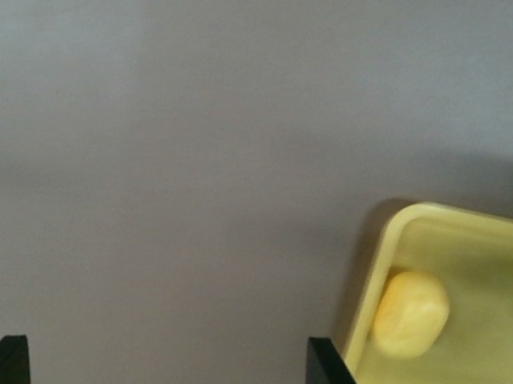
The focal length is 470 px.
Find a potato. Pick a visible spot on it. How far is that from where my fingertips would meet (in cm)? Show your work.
Where the fingertips would meet: pixel (168, 367), depth ≈ 16.4 cm
Potato: pixel (411, 312), depth ≈ 45.0 cm
Ahead = object depth - fingertip depth = 45.0 - 16.4 = 28.6 cm
Right of the fingertips ≈ 21.5 cm
Down from the fingertips ≈ 5.6 cm
Straight-line distance = sqrt(ahead^2 + right^2 + down^2) = sqrt(28.6^2 + 21.5^2 + 5.6^2) = 36.2 cm
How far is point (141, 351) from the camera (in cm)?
53.5
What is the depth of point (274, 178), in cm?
48.2
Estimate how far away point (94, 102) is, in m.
0.481
